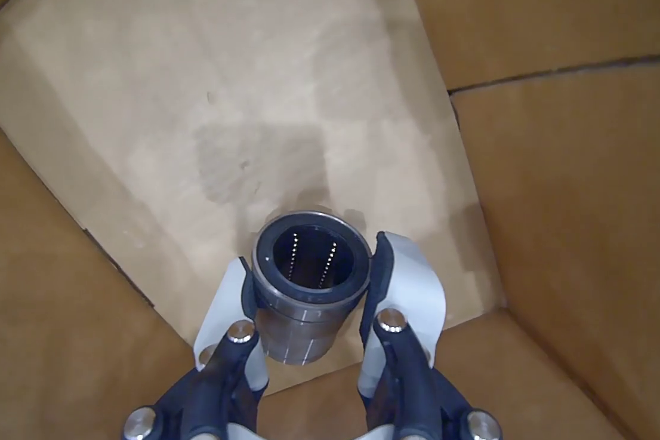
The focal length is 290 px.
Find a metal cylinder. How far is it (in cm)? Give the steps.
Pixel: (311, 261)
Endpoints: (311, 211), (311, 362)
Size in pixels = 362 − 211 = 151 px
Real size ≈ 7.0 cm
Distance from the camera = focal length × real size / size in pixels = 290 × 7.0 / 151 = 13.4 cm
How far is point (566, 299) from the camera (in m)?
0.12
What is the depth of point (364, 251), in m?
0.12
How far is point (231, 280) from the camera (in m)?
0.11
